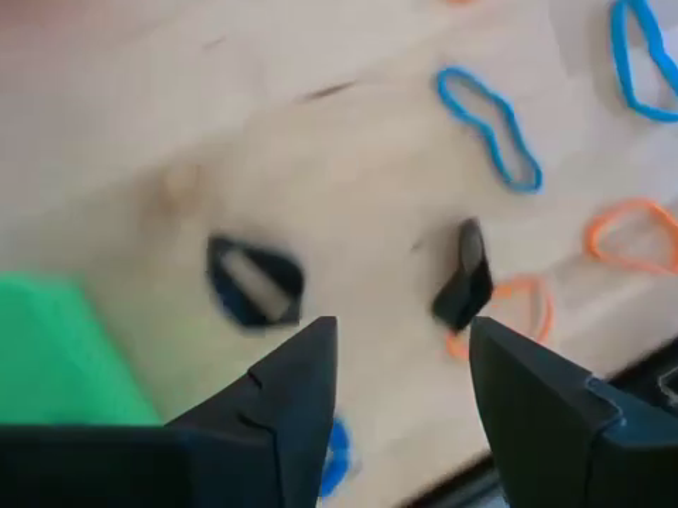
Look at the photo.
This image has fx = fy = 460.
Input: Depth of the surface at (158, 223) from the viewer (inches)? Tell me briefly.
Output: 8.3 inches from the camera.
Input: Depth of the surface at (513, 431) from the viewer (inches)? Tell me briefly.
Output: 3.1 inches from the camera.
Input: Depth of the surface at (367, 418) from the viewer (inches)? Tell me briefly.
Output: 10.0 inches from the camera.
Input: Depth of the surface at (432, 229) from the viewer (inches)? Tell me briefly.
Output: 9.4 inches from the camera.
